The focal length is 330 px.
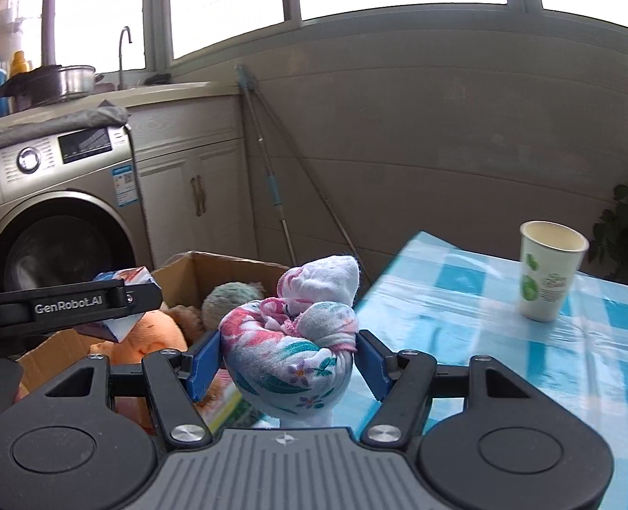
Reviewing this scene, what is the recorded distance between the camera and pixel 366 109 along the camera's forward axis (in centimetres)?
91.8

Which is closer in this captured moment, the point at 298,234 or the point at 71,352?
the point at 71,352

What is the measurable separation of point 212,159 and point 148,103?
32.8cm

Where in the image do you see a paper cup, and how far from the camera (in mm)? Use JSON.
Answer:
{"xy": [548, 276], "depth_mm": 244}

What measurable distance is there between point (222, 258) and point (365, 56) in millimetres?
780

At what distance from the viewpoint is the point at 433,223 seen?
940 millimetres

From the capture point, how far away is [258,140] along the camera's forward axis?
3.775ft

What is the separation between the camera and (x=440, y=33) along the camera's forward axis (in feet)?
2.315

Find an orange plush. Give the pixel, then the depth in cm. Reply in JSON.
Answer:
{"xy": [149, 330], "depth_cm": 29.2}

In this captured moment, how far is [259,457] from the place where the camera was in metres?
0.049

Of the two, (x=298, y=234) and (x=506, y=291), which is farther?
(x=298, y=234)

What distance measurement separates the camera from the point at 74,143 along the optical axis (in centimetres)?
60.8

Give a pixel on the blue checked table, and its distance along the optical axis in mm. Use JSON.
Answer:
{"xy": [488, 312], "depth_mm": 292}

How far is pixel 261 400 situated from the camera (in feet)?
0.362

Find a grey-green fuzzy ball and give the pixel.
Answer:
(231, 299)

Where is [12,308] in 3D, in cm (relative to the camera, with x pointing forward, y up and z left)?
(9.0, -2.2, 11.9)

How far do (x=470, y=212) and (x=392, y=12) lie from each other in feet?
2.016

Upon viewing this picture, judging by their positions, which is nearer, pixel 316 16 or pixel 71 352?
pixel 71 352

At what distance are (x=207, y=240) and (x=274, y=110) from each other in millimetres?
526

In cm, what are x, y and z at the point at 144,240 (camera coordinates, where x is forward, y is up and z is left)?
(83.7, 4.0, 46.6)

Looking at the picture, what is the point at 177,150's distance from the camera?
965mm
